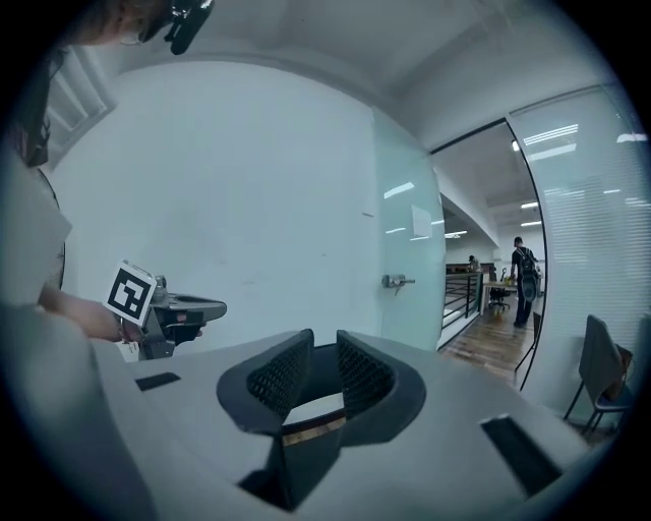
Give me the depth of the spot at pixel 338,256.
Around 84.1 centimeters
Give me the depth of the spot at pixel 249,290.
Around 63.8 centimeters
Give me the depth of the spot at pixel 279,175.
Around 71.2 centimeters
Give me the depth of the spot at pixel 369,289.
Around 93.3 centimeters
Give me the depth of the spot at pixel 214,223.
Around 58.0 centimeters
